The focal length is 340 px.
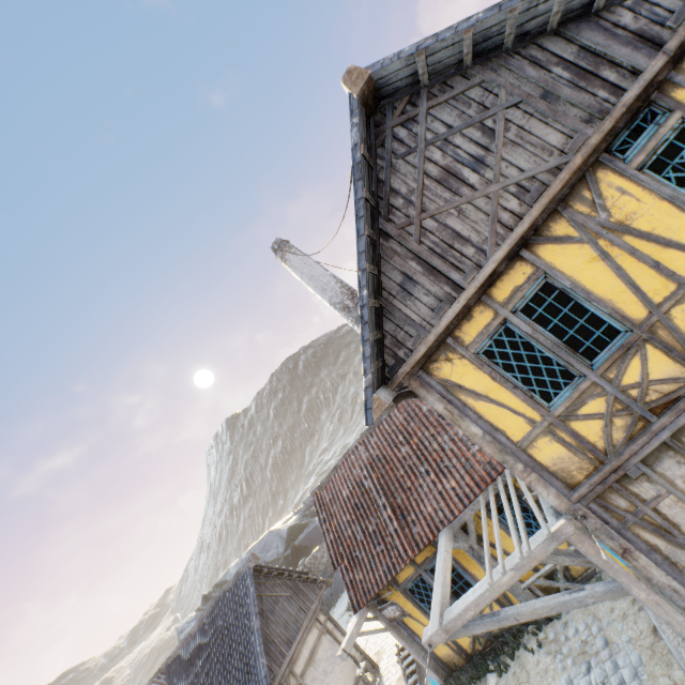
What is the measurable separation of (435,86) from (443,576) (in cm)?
838

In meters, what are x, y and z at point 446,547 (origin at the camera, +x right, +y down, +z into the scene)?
(2.29, 4.50, 7.52)

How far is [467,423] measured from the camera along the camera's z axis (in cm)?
529

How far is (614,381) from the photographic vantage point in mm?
4570

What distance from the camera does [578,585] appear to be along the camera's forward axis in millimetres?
7531

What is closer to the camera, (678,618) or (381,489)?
(678,618)

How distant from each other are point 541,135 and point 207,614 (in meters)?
17.7

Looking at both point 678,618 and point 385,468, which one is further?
point 385,468

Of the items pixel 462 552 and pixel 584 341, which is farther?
pixel 462 552

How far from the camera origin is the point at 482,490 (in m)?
7.84

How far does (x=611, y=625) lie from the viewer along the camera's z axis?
651 cm

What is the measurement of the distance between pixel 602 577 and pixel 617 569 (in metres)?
3.69

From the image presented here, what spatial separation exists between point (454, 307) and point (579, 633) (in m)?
7.44

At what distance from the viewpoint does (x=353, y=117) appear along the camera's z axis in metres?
4.50

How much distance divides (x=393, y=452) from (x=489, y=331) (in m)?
6.34

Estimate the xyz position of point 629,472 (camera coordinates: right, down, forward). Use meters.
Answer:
(3.87, 1.75, 4.61)

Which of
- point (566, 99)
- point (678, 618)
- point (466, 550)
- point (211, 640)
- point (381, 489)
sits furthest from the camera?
point (211, 640)

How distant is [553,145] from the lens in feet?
14.3

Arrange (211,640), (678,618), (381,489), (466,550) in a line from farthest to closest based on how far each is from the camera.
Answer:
(211,640) > (381,489) > (466,550) > (678,618)

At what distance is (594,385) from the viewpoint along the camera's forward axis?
4668 mm

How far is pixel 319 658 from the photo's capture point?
1166 cm

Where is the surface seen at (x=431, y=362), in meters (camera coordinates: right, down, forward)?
(1.40, 0.31, 5.36)

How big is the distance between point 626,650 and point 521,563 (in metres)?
3.15
